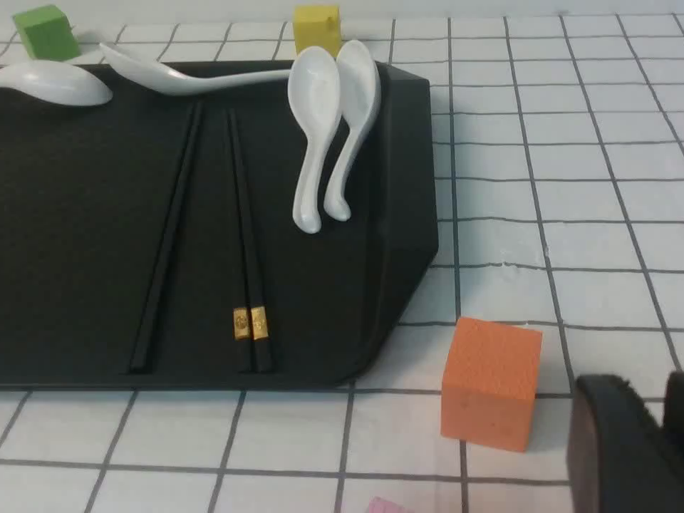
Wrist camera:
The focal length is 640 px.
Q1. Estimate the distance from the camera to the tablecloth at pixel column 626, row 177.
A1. Looks like 36.7 cm.

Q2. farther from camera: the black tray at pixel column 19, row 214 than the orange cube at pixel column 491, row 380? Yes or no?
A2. Yes

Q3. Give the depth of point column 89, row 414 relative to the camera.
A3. That's 28.9 cm.

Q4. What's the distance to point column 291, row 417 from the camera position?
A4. Point column 291, row 417 sits about 27.4 cm away.

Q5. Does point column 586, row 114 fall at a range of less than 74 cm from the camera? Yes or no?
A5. Yes

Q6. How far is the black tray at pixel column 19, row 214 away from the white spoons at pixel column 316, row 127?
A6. About 18.2 cm, straight-line.

